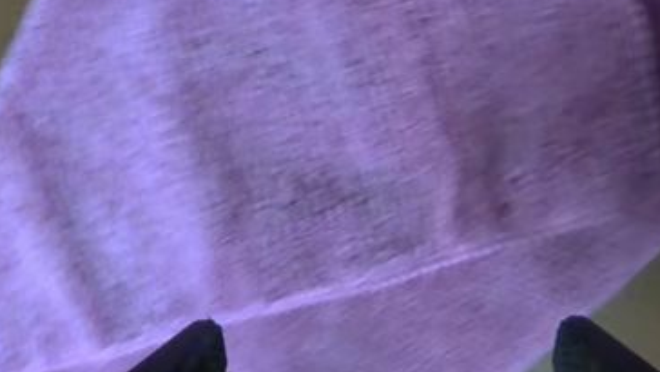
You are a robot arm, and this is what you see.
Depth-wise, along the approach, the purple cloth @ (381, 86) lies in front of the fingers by 7 centimetres.
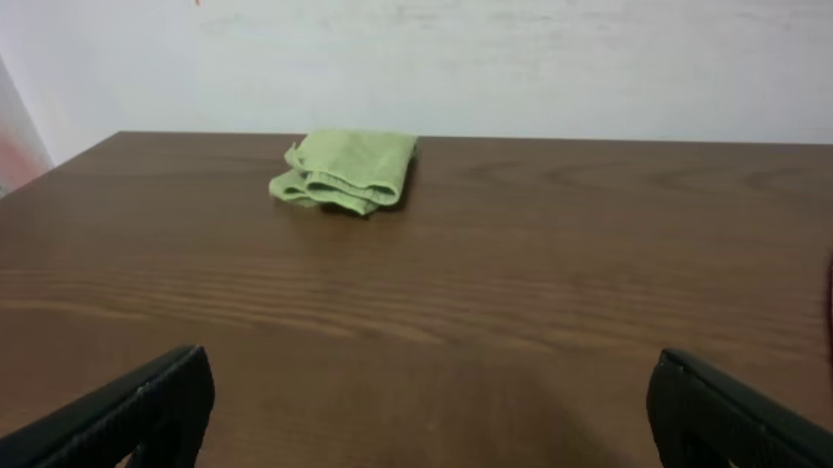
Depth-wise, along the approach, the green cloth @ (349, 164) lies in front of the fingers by 38 centimetres.
